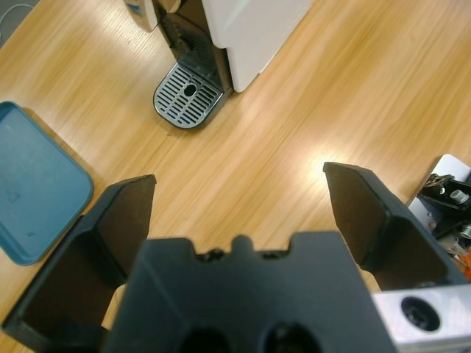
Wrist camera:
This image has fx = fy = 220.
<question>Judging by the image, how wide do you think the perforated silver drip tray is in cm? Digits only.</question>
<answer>8.4</answer>
